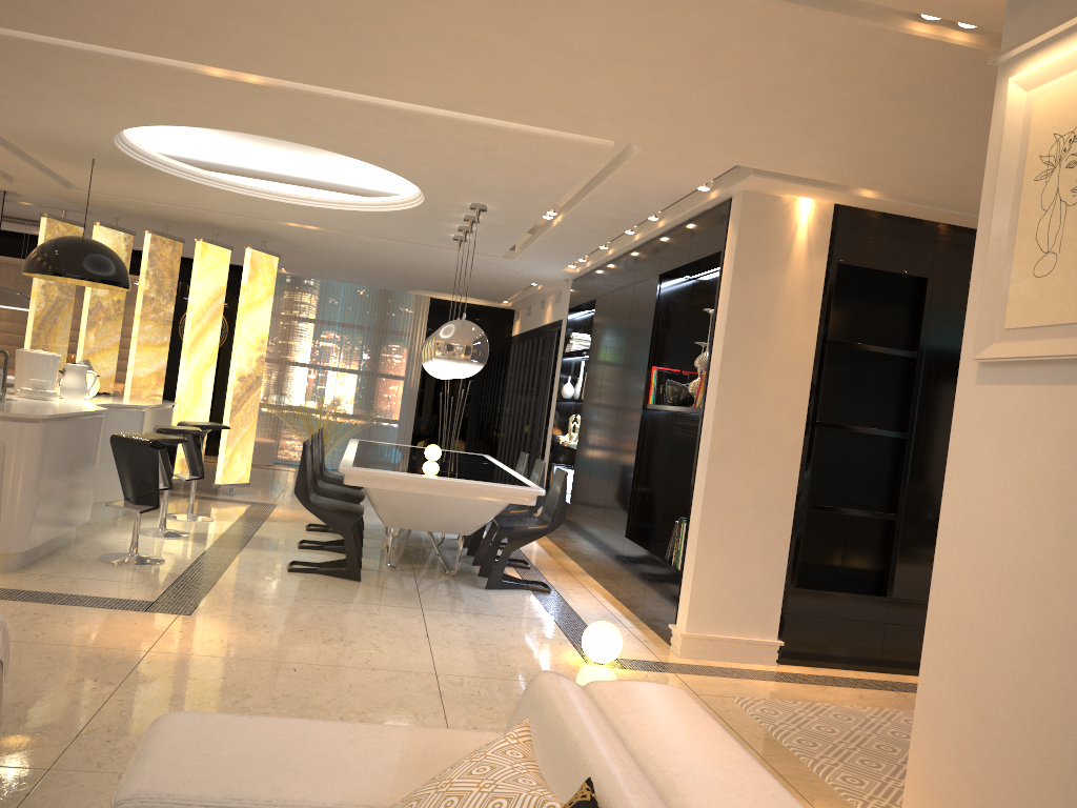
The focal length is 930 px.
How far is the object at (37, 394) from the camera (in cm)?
633.2
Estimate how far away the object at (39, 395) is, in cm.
633.2
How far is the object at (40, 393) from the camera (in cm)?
633.2
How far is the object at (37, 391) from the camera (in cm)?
633.1
